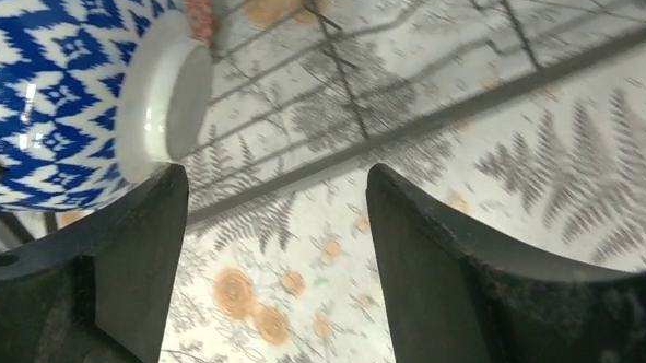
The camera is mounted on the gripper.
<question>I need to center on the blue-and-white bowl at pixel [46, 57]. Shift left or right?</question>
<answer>left</answer>
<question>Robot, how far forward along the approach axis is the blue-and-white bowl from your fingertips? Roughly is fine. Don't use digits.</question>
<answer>two centimetres</answer>
